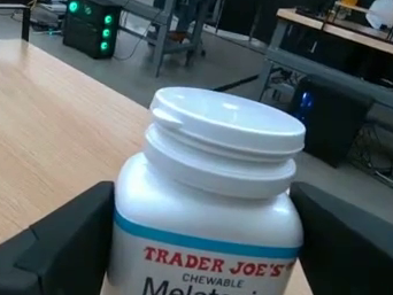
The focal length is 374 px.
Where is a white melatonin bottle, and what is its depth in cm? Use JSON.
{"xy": [203, 238], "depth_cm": 8.6}
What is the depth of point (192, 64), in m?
3.341
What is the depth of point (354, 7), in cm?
221.6
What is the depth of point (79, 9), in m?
2.852
